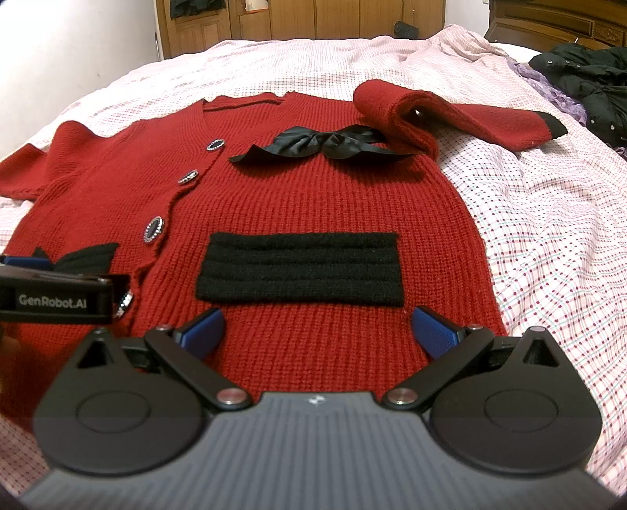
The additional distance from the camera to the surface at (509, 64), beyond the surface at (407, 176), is 341mm.
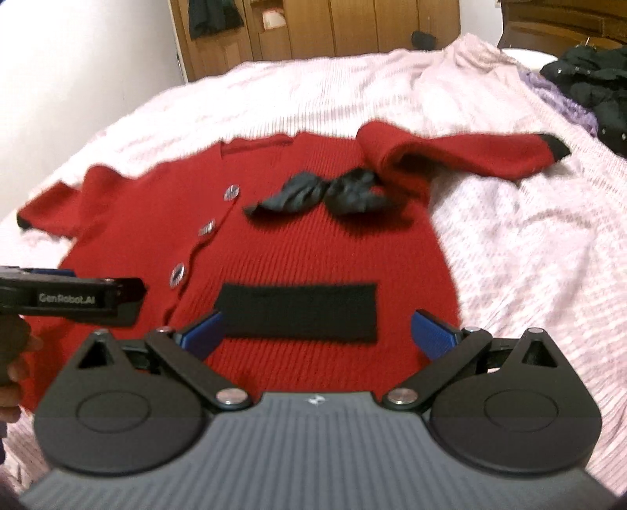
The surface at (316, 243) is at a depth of 233mm.
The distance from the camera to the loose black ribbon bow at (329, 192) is 275mm.
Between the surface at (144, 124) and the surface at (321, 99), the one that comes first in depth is the surface at (321, 99).
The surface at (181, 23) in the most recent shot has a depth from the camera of 2663mm.
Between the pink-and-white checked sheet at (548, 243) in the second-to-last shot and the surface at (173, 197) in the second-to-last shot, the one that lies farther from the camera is the surface at (173, 197) in the second-to-last shot.
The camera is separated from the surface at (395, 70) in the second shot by 802mm.
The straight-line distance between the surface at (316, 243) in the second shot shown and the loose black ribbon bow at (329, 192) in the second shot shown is 65mm.
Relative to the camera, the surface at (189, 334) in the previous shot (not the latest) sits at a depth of 91mm.
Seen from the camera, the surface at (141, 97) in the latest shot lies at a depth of 2470mm.
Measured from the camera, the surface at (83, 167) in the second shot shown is 560mm away.
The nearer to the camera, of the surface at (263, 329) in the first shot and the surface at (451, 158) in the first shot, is the surface at (263, 329) in the first shot.
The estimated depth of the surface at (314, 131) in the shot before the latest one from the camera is 251mm.
